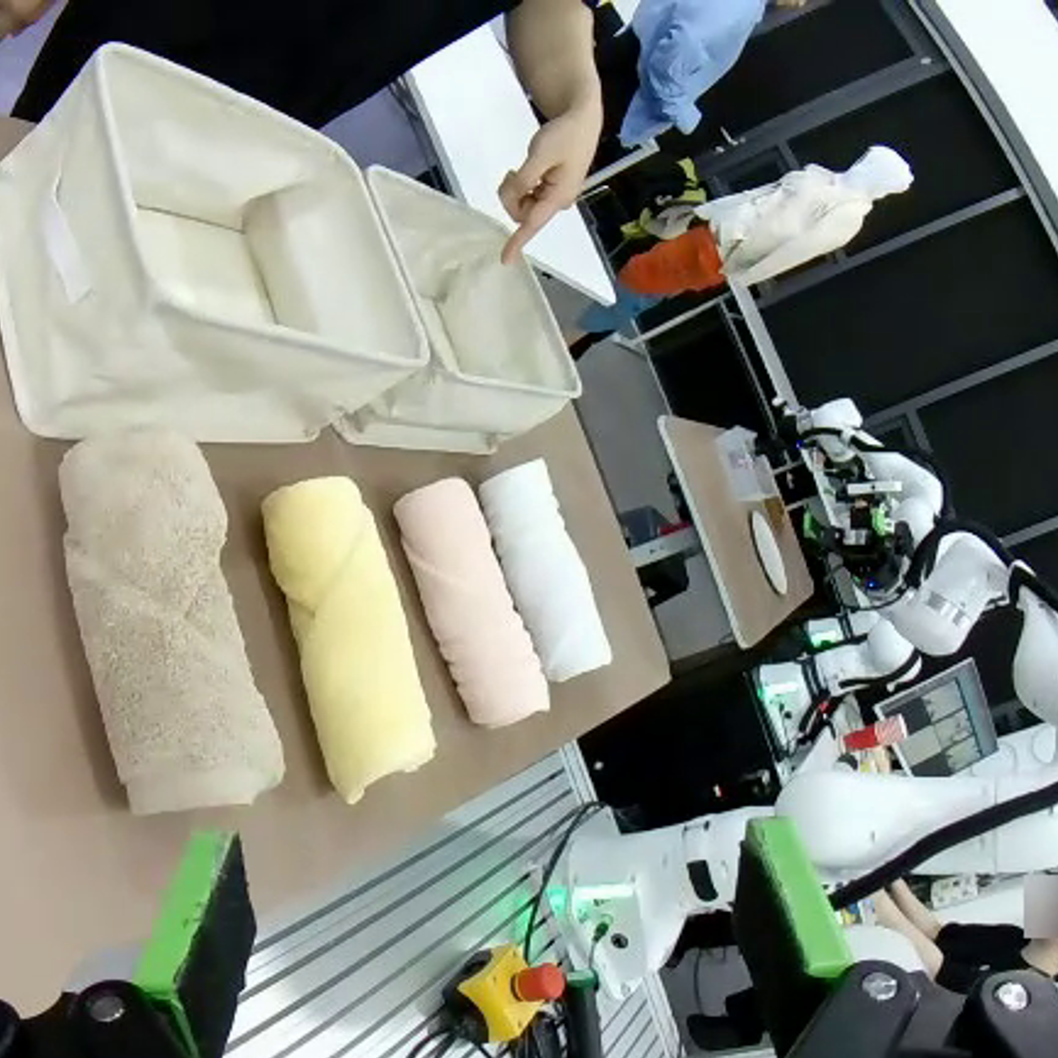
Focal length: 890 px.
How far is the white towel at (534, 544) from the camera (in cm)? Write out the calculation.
Actual size ~ 21.5 cm
Edges: (506, 470), (583, 671)
Size in pixels = sqrt((583 - 506)**2 + (671 - 470)**2) = 215 px
Depth = focal length * actual size / size in pixels = 890 * 21.5 / 215 = 89.0 cm
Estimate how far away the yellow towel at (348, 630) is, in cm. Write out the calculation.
Actual size ~ 20.3 cm
Edges: (308, 482), (387, 772)
Size in pixels = sqrt((387 - 308)**2 + (772 - 482)**2) = 301 px
Depth = focal length * actual size / size in pixels = 890 * 20.3 / 301 = 60.0 cm
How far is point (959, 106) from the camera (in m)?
3.61
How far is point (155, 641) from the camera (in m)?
0.43
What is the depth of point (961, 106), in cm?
360.2
